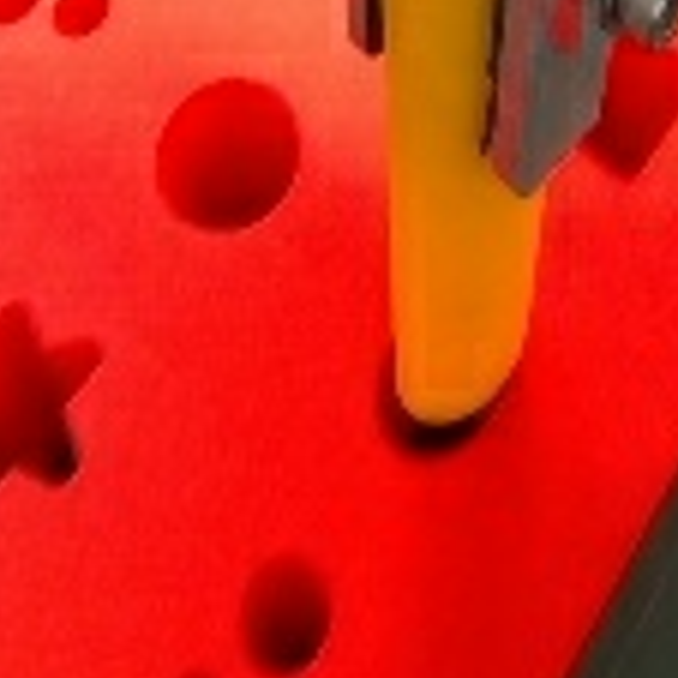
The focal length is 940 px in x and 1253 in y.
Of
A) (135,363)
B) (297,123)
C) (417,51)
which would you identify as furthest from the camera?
(297,123)

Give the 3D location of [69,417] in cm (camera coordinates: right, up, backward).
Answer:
(-5.7, -1.2, -20.6)

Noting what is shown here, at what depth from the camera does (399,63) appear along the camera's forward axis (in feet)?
0.446

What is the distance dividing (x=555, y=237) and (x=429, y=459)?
0.051 m

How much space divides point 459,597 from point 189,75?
121 mm

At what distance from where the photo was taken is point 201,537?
19.4 centimetres

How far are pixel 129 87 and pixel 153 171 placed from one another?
0.88 inches

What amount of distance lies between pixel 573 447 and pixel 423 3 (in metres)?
0.096

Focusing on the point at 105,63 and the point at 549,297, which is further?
the point at 105,63

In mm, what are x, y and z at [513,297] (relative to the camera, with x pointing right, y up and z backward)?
(33, 6, -174)

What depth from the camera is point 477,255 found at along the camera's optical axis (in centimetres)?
15.8

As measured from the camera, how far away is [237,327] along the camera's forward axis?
0.212 meters

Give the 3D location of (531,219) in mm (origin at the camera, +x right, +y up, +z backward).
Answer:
(34, 16, -166)

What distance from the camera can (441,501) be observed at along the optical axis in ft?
0.637

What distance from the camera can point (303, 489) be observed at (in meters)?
0.197

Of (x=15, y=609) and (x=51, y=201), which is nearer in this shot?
(x=15, y=609)

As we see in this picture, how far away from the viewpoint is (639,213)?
0.218m

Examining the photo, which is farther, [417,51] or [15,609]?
[15,609]

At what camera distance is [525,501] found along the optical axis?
0.193m

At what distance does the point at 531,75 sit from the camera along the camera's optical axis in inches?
4.79

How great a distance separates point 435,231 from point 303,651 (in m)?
0.086

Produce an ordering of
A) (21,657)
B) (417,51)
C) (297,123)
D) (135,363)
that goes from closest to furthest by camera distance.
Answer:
(417,51)
(21,657)
(135,363)
(297,123)

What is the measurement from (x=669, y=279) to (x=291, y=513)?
0.310 feet
